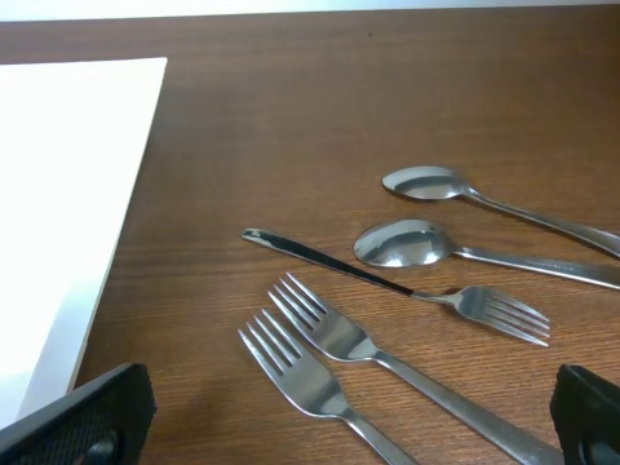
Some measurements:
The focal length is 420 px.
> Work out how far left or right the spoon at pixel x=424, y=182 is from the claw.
58 mm to the right
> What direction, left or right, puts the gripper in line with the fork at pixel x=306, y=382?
Left
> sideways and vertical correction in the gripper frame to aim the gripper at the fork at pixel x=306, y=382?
22 mm to the left; 95 mm down
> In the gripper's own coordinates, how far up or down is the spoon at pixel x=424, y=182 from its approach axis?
31 mm down
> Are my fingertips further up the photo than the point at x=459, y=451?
Yes
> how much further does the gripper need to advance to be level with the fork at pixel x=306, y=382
97 mm
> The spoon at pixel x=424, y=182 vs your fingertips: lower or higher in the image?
Higher
